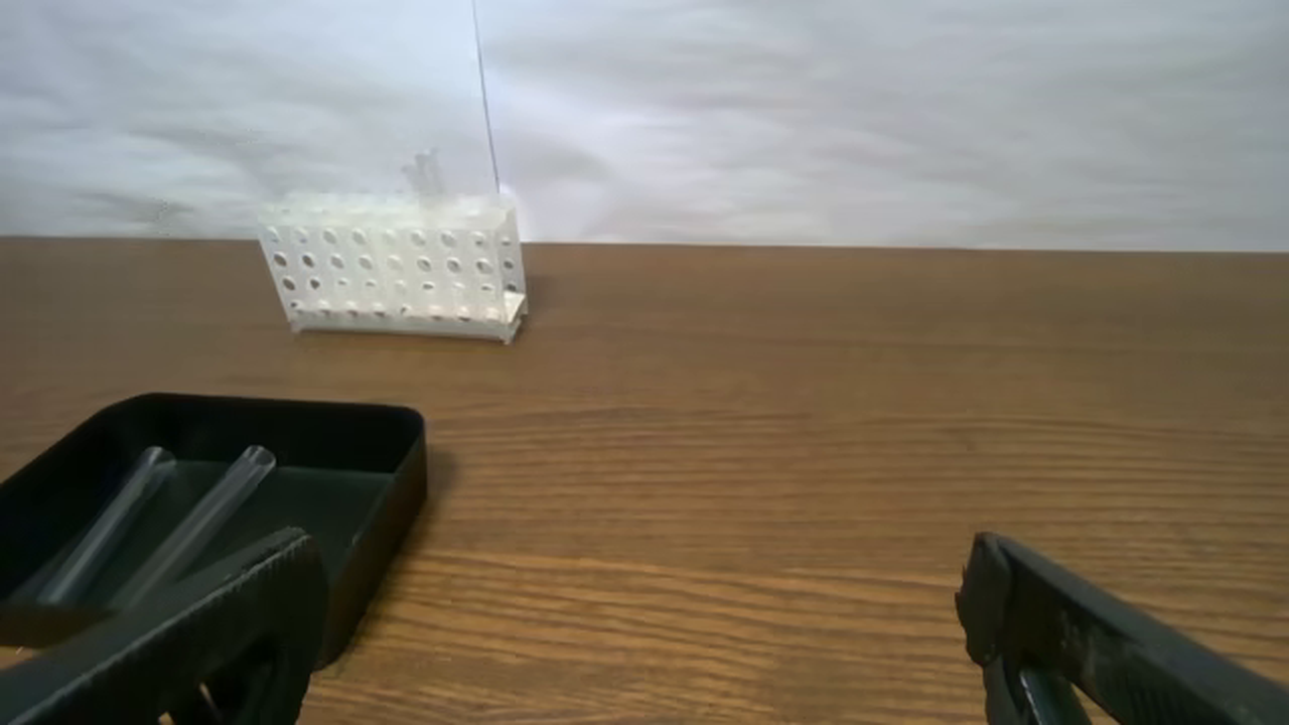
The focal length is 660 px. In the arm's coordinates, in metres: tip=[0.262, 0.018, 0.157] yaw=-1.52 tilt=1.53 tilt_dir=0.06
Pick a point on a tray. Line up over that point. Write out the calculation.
Tray: pixel (387, 504)
Going straight down, the gripper lands: below the image
Offset right in the image ≈ -0.122 m
Offset up in the image ≈ 0.149 m
Image right, in the arm's axes = (cos(yaw), sin(yaw)) = (cos(-1.52), sin(-1.52)) = (0.051, -0.999)
Image up, in the arm's axes = (-sin(yaw), cos(yaw)) = (0.999, 0.051)
Move = offset right × image right + offset up × image up = -0.122 × (0.051, -0.999) + 0.149 × (0.999, 0.051) = (0.143, 0.129) m
New position = tip + move = (0.262, 0.018) + (0.143, 0.129) = (0.405, 0.147) m
Length of the move = √(0.143² + 0.129²) = 0.193 m
Lined up before the move (within 0.02 m)? 0.193 ≥ 0.02, so no
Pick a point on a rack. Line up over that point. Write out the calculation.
Rack: pixel (393, 262)
Going straight down, the gripper lands: below the image
Offset right in the image ≈ -0.185 m
Offset up in the image ≈ 0.360 m
Image right, in the arm's axes = (cos(yaw), sin(yaw)) = (cos(-1.52), sin(-1.52)) = (0.051, -0.999)
Image up, in the arm's axes = (-sin(yaw), cos(yaw)) = (0.999, 0.051)
Move = offset right × image right + offset up × image up = -0.185 × (0.051, -0.999) + 0.360 × (0.999, 0.051) = (0.350, 0.203) m
New position = tip + move = (0.262, 0.018) + (0.350, 0.203) = (0.612, 0.221) m
Length of the move = √(0.350² + 0.203²) = 0.405 m
Lined up before the move (within 0.02 m)? 0.405 ≥ 0.02, so no
